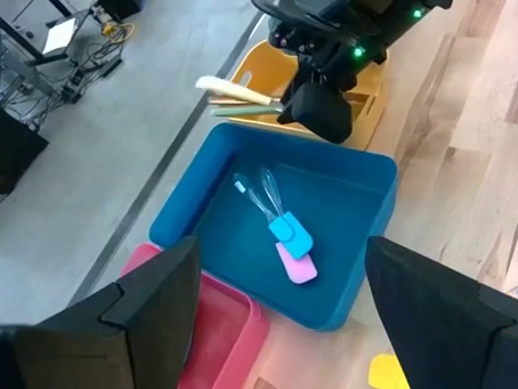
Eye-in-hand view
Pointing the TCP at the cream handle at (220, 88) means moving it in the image up.
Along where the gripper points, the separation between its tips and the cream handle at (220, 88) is 41 centimeters.
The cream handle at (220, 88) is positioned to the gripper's left.
